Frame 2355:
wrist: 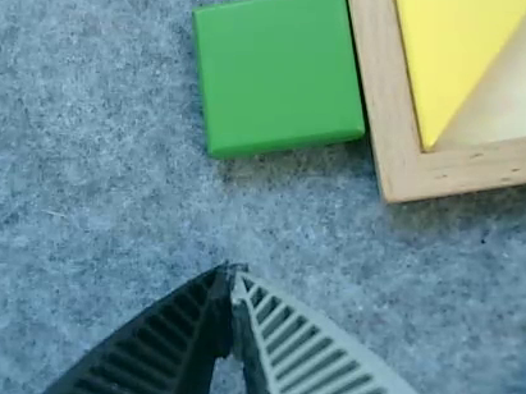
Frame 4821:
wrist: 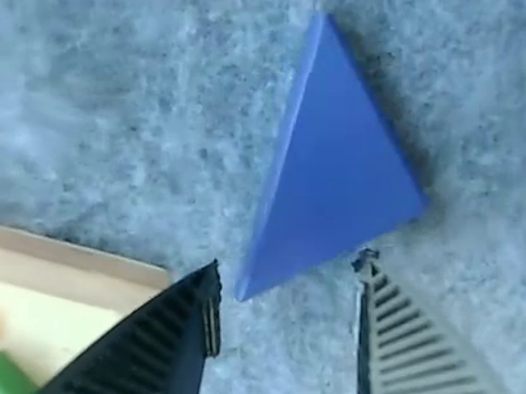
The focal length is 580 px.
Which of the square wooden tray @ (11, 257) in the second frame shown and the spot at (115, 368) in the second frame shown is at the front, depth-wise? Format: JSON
{"result": "spot at (115, 368) in the second frame shown"}
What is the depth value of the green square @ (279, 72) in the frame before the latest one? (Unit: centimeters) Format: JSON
{"result_cm": 12.3}
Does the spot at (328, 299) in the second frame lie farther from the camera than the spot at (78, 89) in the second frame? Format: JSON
{"result": true}
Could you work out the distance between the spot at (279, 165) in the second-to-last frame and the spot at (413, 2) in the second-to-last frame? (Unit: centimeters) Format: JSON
{"result_cm": 4.5}
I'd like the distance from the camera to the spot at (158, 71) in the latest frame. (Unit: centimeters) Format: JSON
{"result_cm": 11.2}
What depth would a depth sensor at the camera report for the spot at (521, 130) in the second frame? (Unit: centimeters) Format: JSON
{"result_cm": 11.9}
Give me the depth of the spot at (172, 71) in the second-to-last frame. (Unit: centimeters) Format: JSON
{"result_cm": 13.6}
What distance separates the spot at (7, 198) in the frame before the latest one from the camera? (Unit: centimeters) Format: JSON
{"result_cm": 13.8}
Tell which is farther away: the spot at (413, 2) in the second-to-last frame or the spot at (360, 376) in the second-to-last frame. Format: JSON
{"result": "spot at (413, 2) in the second-to-last frame"}
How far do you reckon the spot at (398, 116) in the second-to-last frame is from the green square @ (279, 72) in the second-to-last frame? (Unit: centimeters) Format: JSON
{"result_cm": 2.7}
